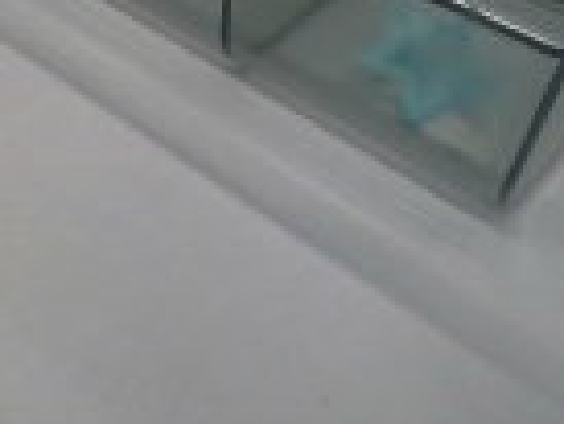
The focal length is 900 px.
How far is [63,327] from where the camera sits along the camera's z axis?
0.152m

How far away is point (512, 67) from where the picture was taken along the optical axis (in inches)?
5.74

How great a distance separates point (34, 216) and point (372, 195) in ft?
0.211

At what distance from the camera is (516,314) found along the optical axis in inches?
6.60

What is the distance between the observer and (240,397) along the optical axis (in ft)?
0.491

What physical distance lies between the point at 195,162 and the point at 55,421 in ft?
0.198

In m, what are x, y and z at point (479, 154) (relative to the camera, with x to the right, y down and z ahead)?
(0.032, -0.010, 0.164)

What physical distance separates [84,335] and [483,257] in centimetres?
7.3

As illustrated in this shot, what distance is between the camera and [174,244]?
166 mm

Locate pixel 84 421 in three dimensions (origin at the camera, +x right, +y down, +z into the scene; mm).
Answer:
(-31, 34, 143)

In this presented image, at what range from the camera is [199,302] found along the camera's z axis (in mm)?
160

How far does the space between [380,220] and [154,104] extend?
0.168ft

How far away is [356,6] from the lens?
15.7cm

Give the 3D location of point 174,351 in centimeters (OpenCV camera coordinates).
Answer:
(-1.8, 2.3, 15.3)

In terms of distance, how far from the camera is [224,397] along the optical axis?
0.149 meters

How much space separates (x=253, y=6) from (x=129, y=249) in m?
0.052

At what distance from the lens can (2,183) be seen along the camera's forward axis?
6.68 inches

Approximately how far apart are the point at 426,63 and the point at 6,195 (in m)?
0.080
